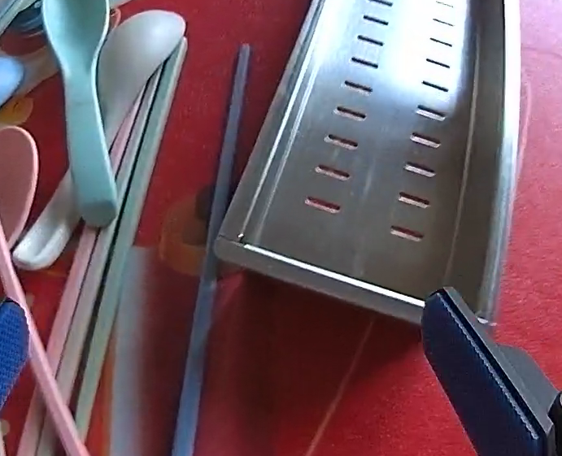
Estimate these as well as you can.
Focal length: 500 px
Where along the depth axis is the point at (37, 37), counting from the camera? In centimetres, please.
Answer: 23.5
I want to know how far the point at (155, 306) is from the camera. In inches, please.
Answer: 7.6
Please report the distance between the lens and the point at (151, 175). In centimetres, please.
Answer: 21.1
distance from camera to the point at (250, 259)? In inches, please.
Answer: 6.2
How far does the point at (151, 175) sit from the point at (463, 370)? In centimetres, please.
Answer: 15.6
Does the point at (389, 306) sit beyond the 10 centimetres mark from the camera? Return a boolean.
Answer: True
